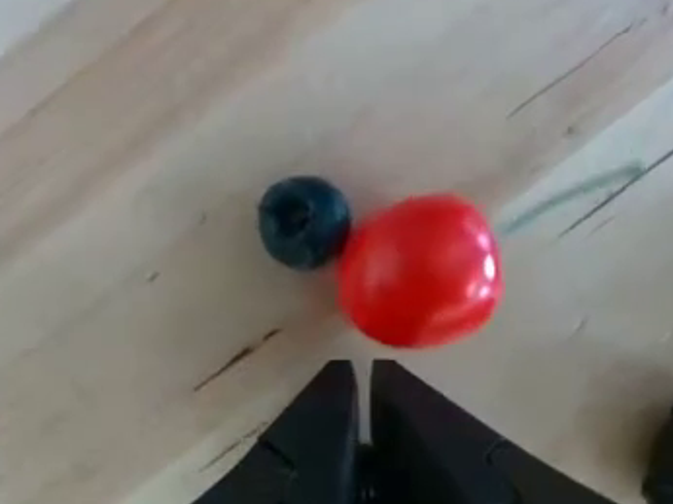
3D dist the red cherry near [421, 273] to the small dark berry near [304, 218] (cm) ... 2.1
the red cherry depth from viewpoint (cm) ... 9.4
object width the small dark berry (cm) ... 1.5
